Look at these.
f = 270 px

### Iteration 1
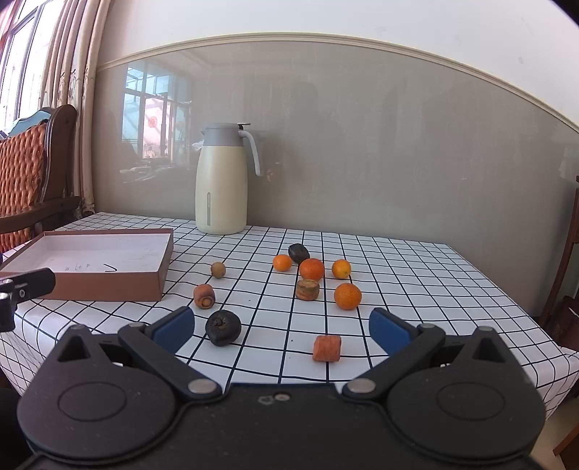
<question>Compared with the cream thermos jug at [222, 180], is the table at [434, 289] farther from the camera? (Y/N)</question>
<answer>N</answer>
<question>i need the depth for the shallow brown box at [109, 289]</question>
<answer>It's 32.5 centimeters away.</answer>

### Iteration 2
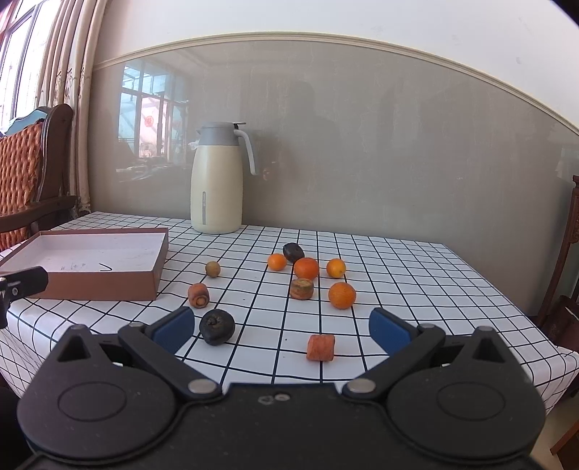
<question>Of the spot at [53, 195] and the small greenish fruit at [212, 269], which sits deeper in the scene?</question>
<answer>The spot at [53, 195], it's more distant.</answer>
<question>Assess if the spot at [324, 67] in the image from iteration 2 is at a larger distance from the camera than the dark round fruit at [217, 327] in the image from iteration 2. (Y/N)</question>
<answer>Y</answer>
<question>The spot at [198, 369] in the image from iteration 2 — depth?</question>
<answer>Around 24.3 centimeters.</answer>

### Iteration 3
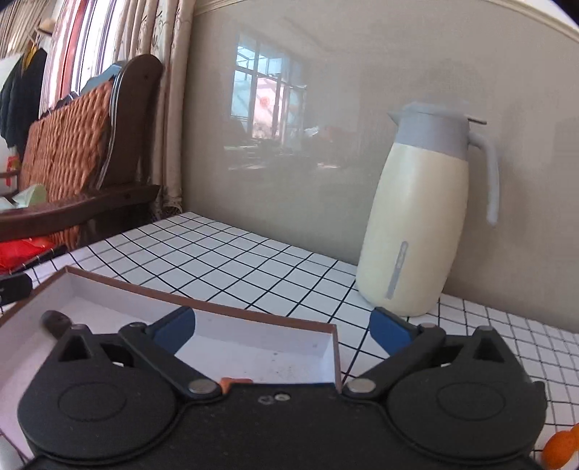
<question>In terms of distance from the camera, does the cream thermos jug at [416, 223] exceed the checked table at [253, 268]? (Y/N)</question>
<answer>N</answer>
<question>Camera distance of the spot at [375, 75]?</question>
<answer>37.2 centimeters or so.</answer>
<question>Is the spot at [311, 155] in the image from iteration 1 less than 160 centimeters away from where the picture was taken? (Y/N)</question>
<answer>Y</answer>

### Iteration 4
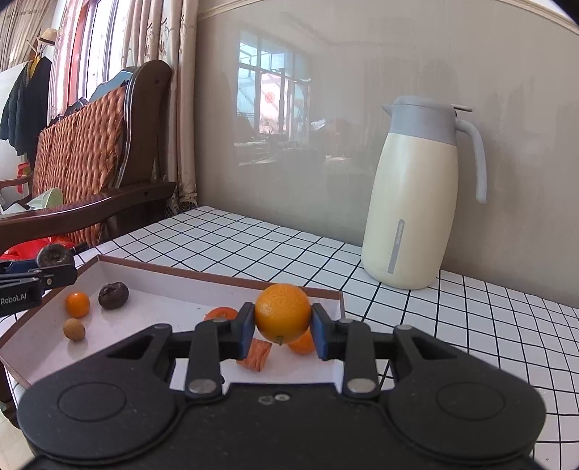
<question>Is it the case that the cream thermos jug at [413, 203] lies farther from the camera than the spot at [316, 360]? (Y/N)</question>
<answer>Y</answer>

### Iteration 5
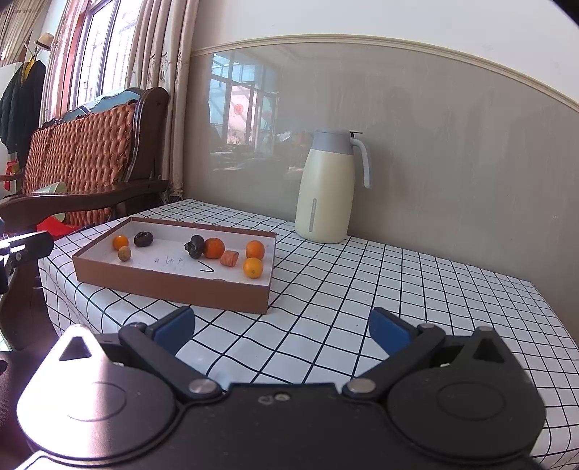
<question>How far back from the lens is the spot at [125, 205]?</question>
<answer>Maybe 75.2 centimeters.</answer>
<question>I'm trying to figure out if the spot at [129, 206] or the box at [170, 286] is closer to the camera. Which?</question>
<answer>That would be the box at [170, 286].</answer>
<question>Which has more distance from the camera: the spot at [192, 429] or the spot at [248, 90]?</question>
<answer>The spot at [248, 90] is farther.</answer>
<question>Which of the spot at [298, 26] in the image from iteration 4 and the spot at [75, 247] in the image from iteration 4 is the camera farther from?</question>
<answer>The spot at [75, 247] in the image from iteration 4 is further.</answer>
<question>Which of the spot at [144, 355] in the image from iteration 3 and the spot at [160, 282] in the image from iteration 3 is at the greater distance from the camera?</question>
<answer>It's the spot at [160, 282] in the image from iteration 3.</answer>
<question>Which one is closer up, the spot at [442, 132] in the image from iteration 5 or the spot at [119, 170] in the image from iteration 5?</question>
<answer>The spot at [442, 132] in the image from iteration 5.</answer>
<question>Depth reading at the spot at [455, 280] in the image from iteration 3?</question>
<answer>Around 40.1 centimeters.</answer>
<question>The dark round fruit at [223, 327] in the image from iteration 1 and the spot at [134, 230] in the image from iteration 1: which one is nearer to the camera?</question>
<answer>Looks like the dark round fruit at [223, 327] in the image from iteration 1.</answer>
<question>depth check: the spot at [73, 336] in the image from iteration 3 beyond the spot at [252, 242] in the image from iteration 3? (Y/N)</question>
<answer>N</answer>
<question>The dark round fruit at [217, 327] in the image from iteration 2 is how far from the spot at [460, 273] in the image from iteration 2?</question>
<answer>It's about 51.2 centimeters.</answer>
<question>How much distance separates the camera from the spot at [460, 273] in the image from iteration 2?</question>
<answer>It's roughly 50.3 centimeters from the lens.</answer>
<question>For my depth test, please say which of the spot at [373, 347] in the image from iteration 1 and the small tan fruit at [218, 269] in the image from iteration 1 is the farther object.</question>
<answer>I'd go with the small tan fruit at [218, 269] in the image from iteration 1.</answer>
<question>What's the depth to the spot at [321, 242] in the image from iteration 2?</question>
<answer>Somewhere near 64.6 centimeters.</answer>
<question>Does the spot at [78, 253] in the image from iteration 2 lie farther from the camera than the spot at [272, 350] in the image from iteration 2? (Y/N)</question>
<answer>Y</answer>
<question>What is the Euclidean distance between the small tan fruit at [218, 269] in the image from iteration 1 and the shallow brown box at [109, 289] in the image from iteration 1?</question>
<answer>About 17.9 centimeters apart.</answer>
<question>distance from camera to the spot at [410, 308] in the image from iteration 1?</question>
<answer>It's roughly 37.5 centimeters from the lens.</answer>
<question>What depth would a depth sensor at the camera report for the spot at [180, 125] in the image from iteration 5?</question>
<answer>The depth is 83.8 centimeters.</answer>
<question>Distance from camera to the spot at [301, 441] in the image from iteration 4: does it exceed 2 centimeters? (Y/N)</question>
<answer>Y</answer>
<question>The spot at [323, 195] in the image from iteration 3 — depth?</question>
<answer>49.0 centimeters from the camera.</answer>
